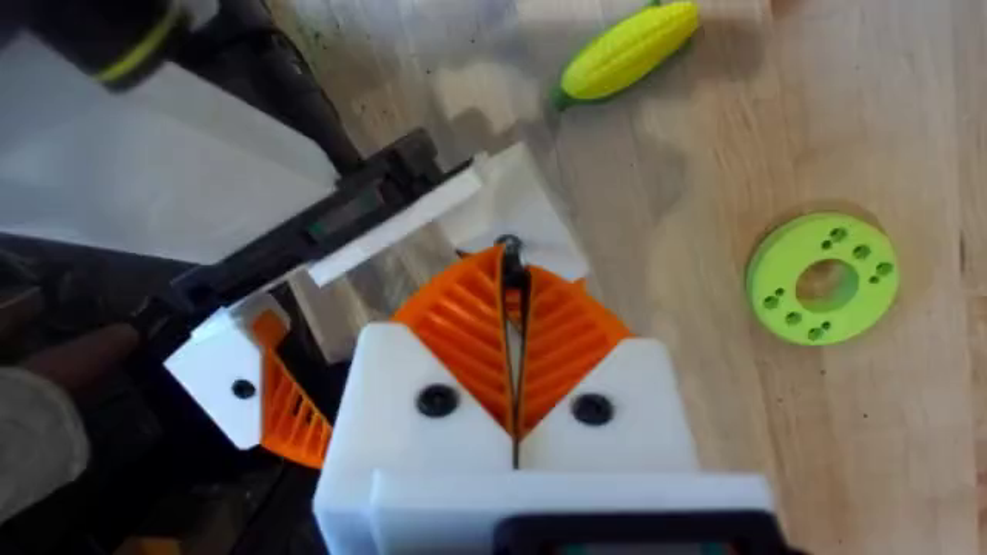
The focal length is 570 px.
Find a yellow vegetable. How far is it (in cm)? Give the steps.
Pixel: (625, 53)
Edge pixels: (609, 29), (640, 76)
Size in the image = √((640 − 609)² + (76 − 29)²) = 56 px
Physical size ≈ 3.2 cm
Distance from the camera = focal length × physical size ÷ size in the image = 570 × 3.2 ÷ 56 = 32.6 cm
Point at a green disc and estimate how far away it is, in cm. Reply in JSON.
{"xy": [827, 244], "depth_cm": 35.4}
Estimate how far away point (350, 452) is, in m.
0.13
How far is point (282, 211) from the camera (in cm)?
18.4
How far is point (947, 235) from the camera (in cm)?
35.8
